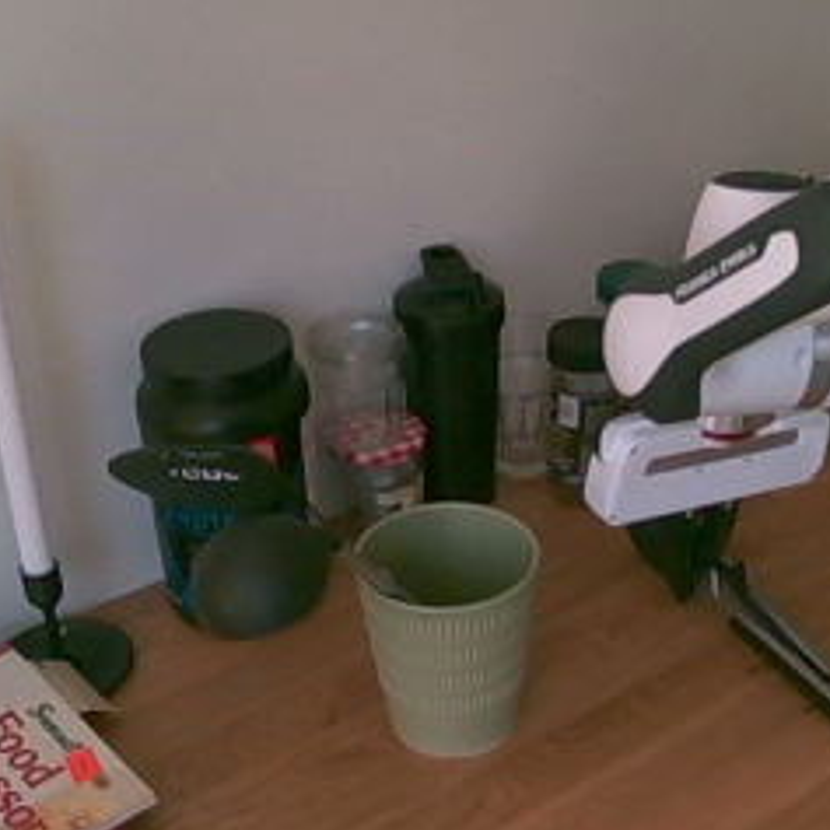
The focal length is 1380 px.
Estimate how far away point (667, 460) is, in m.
1.003
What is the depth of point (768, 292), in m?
0.731
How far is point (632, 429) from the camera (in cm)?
98.4
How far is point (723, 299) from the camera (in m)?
0.768
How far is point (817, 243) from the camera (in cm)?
69.4
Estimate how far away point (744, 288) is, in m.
0.750
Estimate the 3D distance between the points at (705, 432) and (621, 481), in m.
0.073
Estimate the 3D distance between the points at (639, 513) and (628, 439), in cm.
6.5
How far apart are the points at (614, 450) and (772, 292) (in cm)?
27.5
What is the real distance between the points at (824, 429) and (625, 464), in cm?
17.3
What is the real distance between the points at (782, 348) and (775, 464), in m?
0.222
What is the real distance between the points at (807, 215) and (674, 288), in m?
0.124
